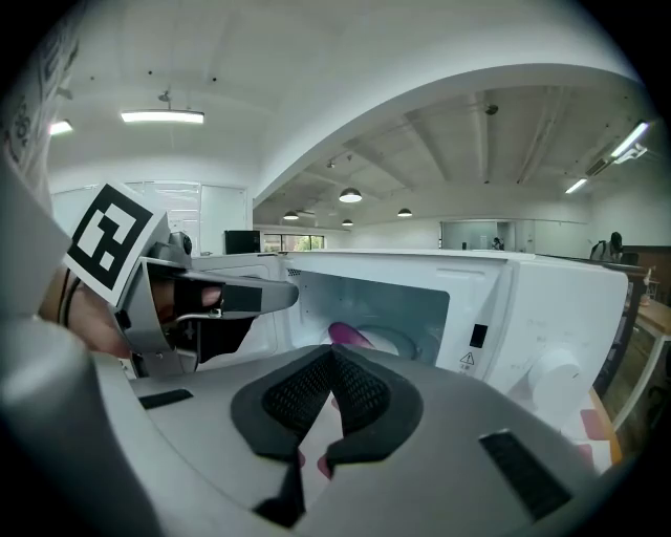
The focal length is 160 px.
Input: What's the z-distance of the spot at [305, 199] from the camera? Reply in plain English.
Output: Somewhere near 5.58 meters.
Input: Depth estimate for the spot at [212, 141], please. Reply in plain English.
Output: Maybe 2.25 meters.
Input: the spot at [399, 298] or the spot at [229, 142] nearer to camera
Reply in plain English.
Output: Looks like the spot at [399, 298].
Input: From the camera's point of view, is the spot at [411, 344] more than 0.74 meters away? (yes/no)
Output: No
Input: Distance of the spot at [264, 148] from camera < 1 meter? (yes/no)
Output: No
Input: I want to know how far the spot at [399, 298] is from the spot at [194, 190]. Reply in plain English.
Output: Just about 4.05 meters.
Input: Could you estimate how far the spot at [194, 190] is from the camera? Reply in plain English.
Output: I'd estimate 2.49 meters.
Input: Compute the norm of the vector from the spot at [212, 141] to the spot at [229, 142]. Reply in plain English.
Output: ~0.36 meters
